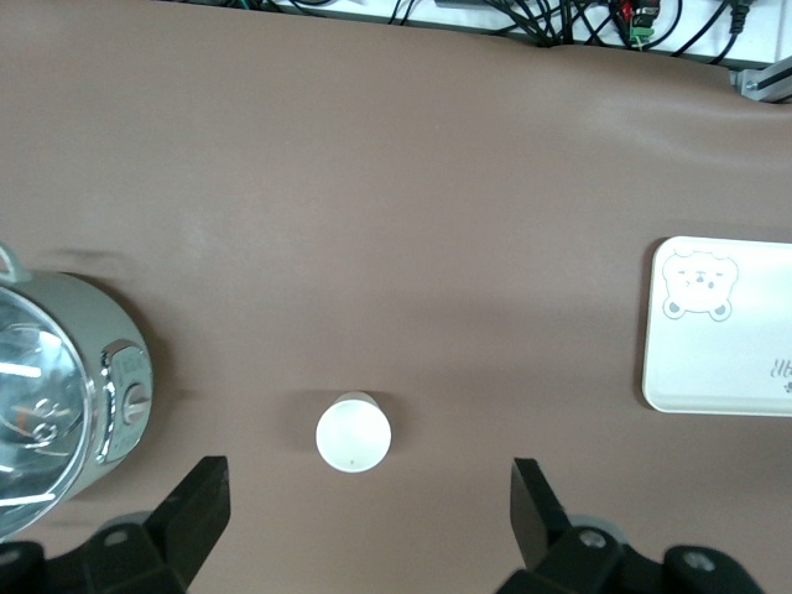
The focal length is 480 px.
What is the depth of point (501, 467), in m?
0.597
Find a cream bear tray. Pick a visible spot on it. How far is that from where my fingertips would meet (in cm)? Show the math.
Where the fingertips would meet: at (369, 483), depth: about 16.4 cm
Cream bear tray: at (719, 333), depth: about 60.8 cm
Ahead = object depth - fingertip depth = 60.8 - 16.4 = 44.4 cm
Right of the fingertips: about 41.9 cm
Down from the fingertips: about -2.3 cm
Straight-line distance = sqrt(ahead^2 + right^2 + down^2) = sqrt(44.4^2 + 41.9^2 + (-2.3)^2) = 61.1 cm
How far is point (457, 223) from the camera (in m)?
0.580
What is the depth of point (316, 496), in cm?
58.1
